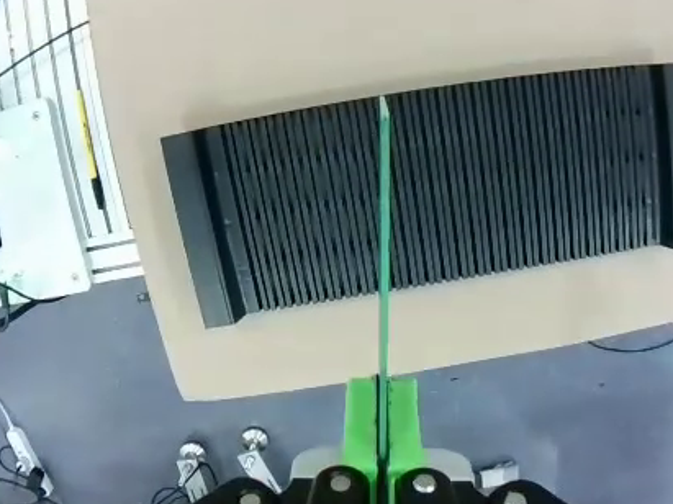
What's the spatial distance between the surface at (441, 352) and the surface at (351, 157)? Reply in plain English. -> Looks like 218 millimetres.
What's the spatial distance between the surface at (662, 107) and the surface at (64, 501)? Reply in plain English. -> Looks like 2036 millimetres.
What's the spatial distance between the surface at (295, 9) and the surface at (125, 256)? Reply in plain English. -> Looks like 379 millimetres.
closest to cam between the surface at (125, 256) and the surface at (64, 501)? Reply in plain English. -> The nearer one is the surface at (125, 256).
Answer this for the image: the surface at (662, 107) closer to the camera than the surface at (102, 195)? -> Yes
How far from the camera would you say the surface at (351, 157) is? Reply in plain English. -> It's about 508 millimetres away.
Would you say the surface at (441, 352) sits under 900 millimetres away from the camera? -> Yes
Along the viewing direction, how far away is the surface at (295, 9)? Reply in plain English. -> Depth: 495 millimetres.
